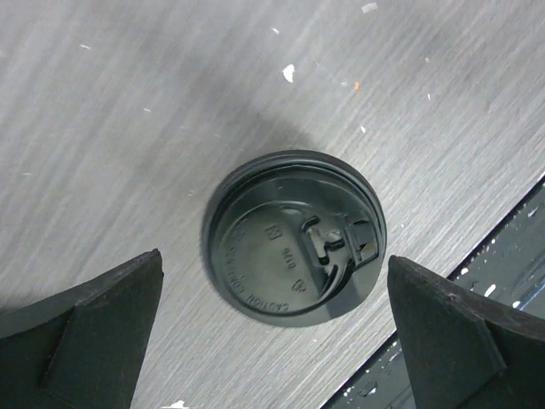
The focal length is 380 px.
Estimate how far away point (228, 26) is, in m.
0.24
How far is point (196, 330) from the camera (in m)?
0.30
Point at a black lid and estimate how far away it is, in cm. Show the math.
Position in the image: (295, 222)
Opposite edges: (202, 238), (385, 238)
Span in the image = 385 - 202 = 183 px
True span ≈ 8.4 cm
Distance = focal length * true span / span in the image = 380 * 8.4 / 183 = 17.4 cm
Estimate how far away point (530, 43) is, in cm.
25.3
